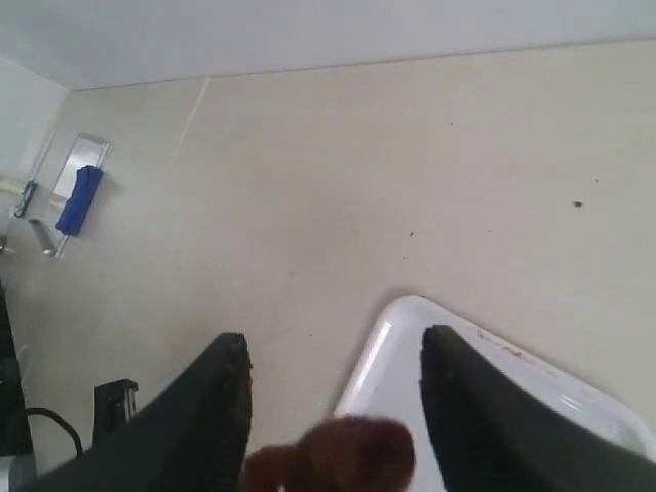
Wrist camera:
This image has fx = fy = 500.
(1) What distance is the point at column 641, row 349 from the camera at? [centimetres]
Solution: 25.4 cm
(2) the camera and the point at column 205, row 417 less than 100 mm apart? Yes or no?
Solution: yes
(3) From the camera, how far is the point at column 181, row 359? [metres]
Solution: 0.589 m
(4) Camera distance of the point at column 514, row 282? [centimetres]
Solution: 31.6 cm
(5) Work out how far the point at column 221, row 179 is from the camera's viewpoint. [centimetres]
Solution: 68.1 cm
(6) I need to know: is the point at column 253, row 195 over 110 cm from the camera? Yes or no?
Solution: no
